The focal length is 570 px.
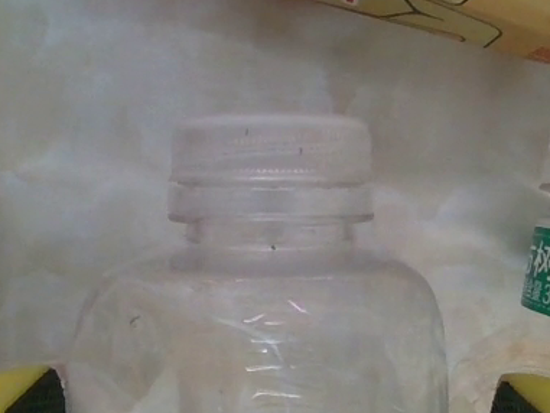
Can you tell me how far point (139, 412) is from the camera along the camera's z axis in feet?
0.281

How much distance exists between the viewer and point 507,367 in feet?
0.517

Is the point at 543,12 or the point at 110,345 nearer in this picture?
the point at 110,345

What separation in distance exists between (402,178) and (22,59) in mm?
112

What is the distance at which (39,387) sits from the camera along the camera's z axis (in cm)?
8.7

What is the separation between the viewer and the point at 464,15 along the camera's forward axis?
0.119 metres

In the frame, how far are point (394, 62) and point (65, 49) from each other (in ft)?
0.304

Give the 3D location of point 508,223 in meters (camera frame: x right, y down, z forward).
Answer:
(0.065, 0.005, 0.157)

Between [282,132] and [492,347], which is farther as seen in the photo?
[492,347]

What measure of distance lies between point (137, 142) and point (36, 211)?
3.5cm

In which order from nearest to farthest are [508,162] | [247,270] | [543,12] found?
1. [247,270]
2. [543,12]
3. [508,162]

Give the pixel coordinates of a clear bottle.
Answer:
(269, 275)

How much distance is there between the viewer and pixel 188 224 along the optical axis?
0.099 meters

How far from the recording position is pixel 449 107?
0.512 feet

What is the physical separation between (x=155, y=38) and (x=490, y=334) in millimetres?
124

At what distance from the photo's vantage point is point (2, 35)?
160mm

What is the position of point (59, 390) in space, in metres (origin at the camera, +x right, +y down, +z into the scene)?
(-0.035, 0.030, 0.094)

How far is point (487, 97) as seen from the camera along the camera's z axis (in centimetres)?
15.6
